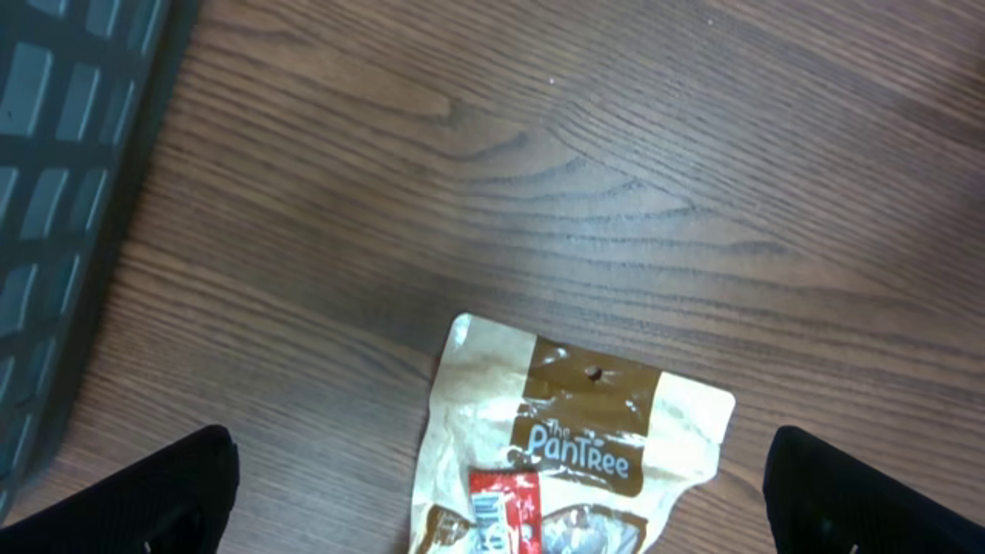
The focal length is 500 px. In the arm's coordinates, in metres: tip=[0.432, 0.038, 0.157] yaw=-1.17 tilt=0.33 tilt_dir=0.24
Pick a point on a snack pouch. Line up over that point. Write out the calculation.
Snack pouch: at (551, 410)
Spot straight below the gripper: (474, 304)
Gap right in the image ~ 0.039 m
Gap up in the image ~ -0.051 m
Image right, in the arm's axes = (cos(yaw), sin(yaw)) = (cos(-1.17), sin(-1.17)) = (0.390, -0.921)
Image up, in the arm's axes = (-sin(yaw), cos(yaw)) = (0.921, 0.390)
Move = gap right * image right + gap up * image up = 0.039 * (0.390, -0.921) + (-0.051) * (0.921, 0.390) = (-0.032, -0.056) m
New position = tip + move = (0.432, 0.038) + (-0.032, -0.056) = (0.400, -0.018) m
Distance to move = sqrt((-0.032)**2 + (-0.056)**2) = 0.064 m
Already lined up (within 0.02 m)? 0.064 >= 0.02, so no
